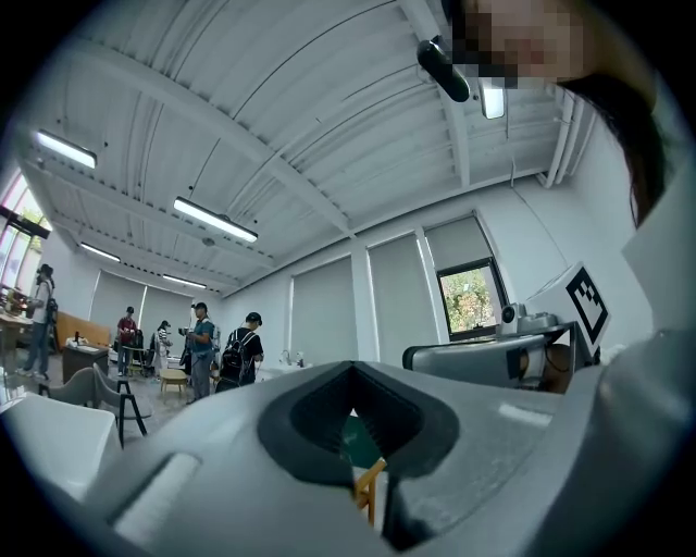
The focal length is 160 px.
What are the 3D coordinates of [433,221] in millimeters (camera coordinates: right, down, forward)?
(1136, -804, 2047)

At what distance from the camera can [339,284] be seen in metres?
2.669

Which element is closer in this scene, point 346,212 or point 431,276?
point 431,276

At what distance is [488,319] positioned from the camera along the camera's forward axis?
1552 mm

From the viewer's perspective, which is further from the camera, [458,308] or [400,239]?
[400,239]

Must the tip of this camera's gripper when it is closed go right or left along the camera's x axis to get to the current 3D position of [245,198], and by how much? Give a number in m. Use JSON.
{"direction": "left", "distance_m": 1.402}

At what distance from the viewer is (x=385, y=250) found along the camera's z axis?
94.26 inches

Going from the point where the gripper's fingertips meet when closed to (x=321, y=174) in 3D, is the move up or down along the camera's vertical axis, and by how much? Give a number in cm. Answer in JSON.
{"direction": "up", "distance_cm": 126.7}

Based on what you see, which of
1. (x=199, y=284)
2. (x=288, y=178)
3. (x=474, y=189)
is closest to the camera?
(x=288, y=178)

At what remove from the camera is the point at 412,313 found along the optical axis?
77.09 inches

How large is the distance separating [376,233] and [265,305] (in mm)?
2869

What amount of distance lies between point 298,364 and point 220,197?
265.7cm

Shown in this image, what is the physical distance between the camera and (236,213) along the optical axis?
80.18 inches

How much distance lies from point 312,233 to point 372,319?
1.709m

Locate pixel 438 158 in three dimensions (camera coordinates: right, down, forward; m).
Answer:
(0.996, -1.375, 1.473)

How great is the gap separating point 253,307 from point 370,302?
3123 mm

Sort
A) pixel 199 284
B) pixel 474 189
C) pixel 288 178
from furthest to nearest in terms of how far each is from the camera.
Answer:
pixel 199 284 → pixel 474 189 → pixel 288 178

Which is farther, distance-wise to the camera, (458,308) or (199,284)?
(199,284)

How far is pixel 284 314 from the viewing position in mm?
3049

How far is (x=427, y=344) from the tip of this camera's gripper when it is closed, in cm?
201.7

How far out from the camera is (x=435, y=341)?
5.678 feet

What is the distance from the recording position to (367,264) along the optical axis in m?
2.404

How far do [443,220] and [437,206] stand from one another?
0.211 meters

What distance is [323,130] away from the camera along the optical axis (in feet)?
3.960

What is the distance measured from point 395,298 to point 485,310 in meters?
1.132

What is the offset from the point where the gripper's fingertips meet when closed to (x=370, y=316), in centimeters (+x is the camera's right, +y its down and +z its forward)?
(25.5, 43.1, 203.7)

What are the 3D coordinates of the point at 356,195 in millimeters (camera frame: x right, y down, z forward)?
(74, -1111, 2013)
